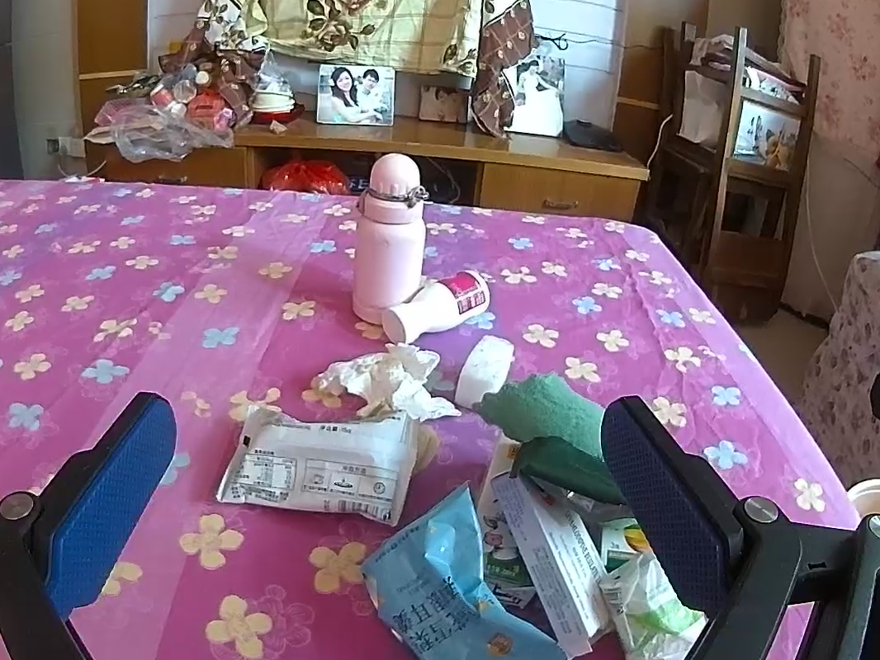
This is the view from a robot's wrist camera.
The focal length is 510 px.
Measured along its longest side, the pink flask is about 150 mm.
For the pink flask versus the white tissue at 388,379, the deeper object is the pink flask.
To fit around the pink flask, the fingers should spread 64 mm.
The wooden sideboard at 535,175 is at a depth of 1475 mm.
